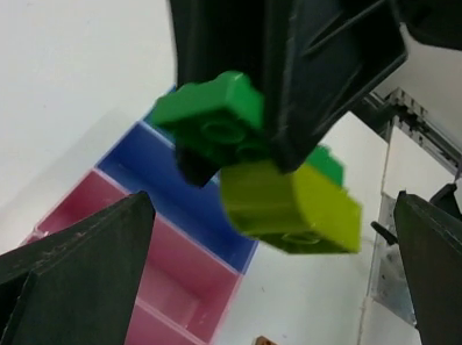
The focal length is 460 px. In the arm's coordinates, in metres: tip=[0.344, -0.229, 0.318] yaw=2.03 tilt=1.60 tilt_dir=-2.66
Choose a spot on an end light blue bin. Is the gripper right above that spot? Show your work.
End light blue bin: at (141, 162)
Going straight down, the gripper lands at: (271, 204)
Error right in the image ≈ 0.009 m (measured parallel to the ground, though from here the point appears left of the landing spot)
Error up in the image ≈ 0.223 m
Image right, in the arm's axes = (cos(yaw), sin(yaw)) = (cos(2.03), sin(2.03)) = (-0.443, 0.896)
Image up, in the arm's axes = (-sin(yaw), cos(yaw)) = (-0.896, -0.443)
Move = error right × image right + error up × image up = 0.009 × (-0.443, 0.896) + 0.223 × (-0.896, -0.443) = (-0.204, -0.091) m
New position = tip + move = (0.344, -0.229) + (-0.204, -0.091) = (0.140, -0.320) m
Distance to move = √((-0.204)² + (-0.091)²) = 0.223 m
Lined up (within 0.02 m)? 0.223 ≥ 0.02, so no
